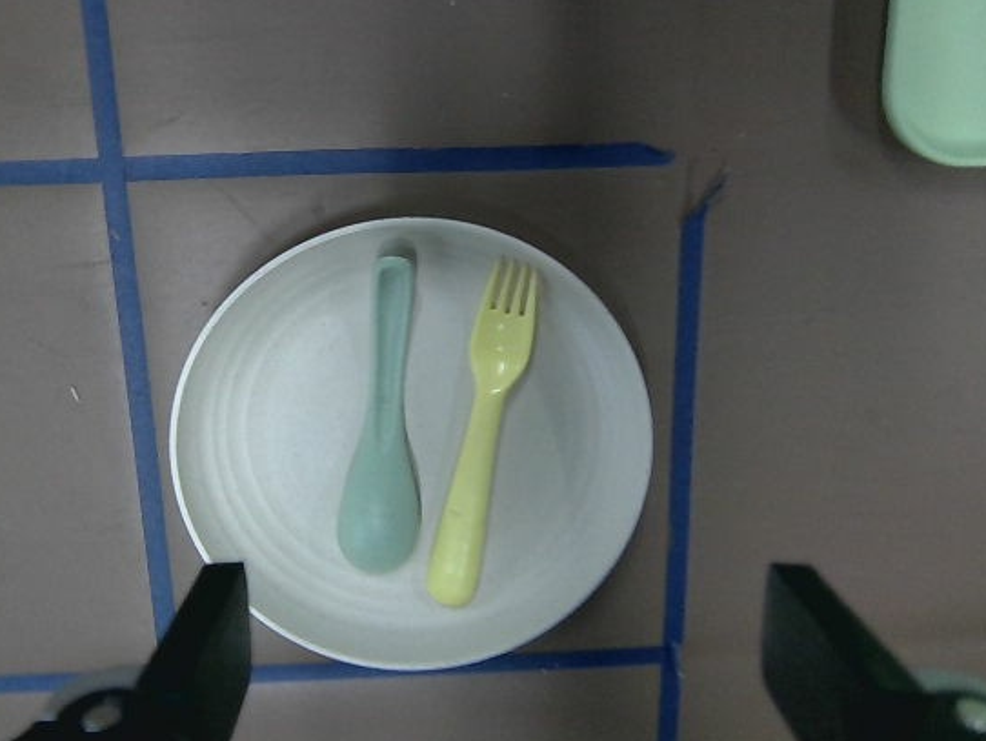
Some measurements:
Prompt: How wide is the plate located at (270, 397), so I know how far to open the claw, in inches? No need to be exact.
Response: 8 in

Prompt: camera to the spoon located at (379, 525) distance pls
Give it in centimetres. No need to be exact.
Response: 39 cm

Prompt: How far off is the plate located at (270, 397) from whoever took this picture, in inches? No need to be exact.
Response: 15 in

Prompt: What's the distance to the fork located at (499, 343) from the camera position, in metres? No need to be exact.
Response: 0.36 m

